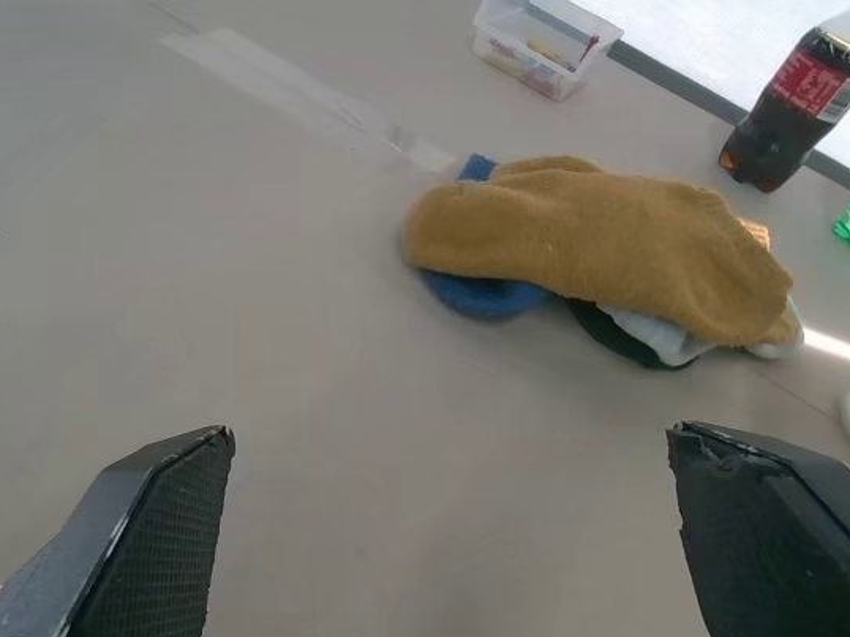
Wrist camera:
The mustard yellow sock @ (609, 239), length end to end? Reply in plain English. My estimate is 17.4 centimeters.
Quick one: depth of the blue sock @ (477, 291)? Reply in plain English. Estimated at 28.5 centimeters.
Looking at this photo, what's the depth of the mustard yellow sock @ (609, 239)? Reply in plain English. About 27.9 centimeters.
